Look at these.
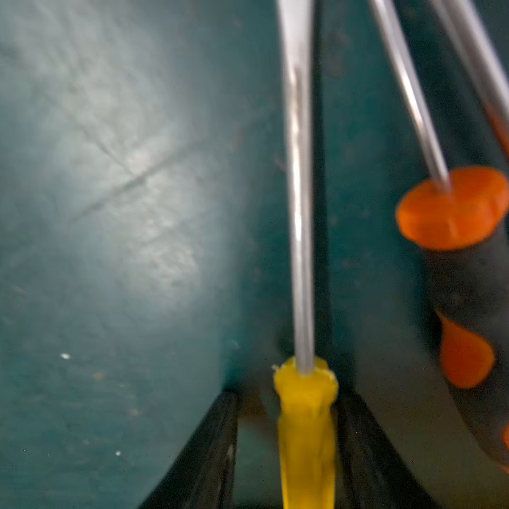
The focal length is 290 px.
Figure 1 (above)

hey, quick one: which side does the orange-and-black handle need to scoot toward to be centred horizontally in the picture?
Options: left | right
left
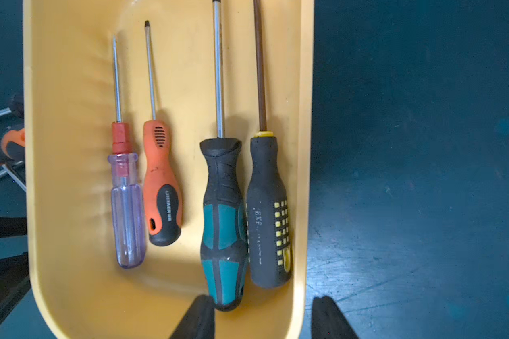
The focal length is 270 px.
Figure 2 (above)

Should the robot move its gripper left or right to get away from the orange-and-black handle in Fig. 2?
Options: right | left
right
